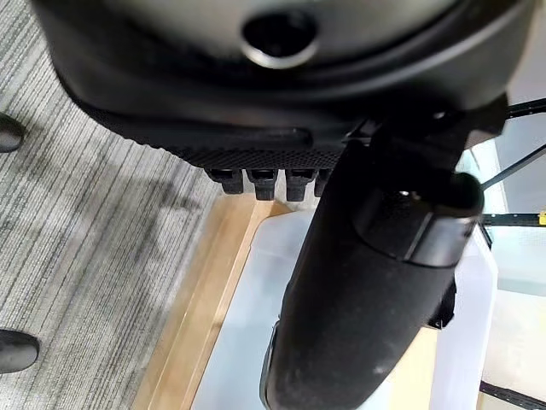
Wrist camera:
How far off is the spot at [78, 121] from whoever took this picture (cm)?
43.7 cm
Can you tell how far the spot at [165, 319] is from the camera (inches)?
20.2 in
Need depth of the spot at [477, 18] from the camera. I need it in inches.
1.6 in
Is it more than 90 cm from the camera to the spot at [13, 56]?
no
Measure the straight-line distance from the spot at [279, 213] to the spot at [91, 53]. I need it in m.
0.450 m
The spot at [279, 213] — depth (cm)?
49.3 cm
